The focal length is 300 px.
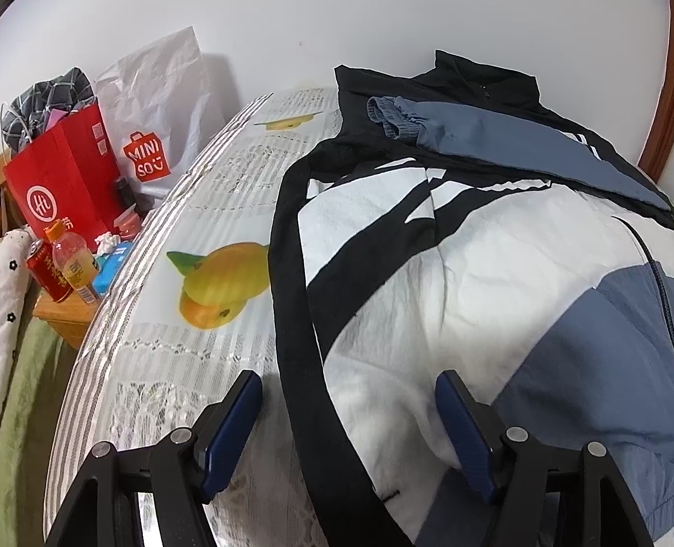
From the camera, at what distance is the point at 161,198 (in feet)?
1.60

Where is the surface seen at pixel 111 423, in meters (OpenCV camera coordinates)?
(-0.111, 0.069, 0.101)

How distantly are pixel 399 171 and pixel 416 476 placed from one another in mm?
190

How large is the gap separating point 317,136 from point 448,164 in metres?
0.14

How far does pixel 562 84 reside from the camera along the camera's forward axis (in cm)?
39.0

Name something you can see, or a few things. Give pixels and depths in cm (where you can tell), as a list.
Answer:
- jacket [476,300]: 14.5 cm
- red paper bag [62,184]

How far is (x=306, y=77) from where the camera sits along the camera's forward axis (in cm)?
46.0

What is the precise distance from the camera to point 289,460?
0.318 feet

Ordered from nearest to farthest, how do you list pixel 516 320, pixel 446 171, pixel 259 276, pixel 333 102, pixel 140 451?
pixel 140 451 → pixel 516 320 → pixel 259 276 → pixel 446 171 → pixel 333 102

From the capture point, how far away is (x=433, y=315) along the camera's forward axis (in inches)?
5.29

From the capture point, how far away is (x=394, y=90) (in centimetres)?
35.1

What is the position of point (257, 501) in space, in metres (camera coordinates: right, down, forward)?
(-0.031, 0.083, 0.084)

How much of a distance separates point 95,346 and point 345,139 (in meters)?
0.24

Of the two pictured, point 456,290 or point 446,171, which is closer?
point 456,290

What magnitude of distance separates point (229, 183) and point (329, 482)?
22.8 centimetres

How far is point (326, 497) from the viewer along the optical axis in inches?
3.21

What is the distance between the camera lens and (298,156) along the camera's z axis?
0.26 m

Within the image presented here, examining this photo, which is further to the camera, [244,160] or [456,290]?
[244,160]
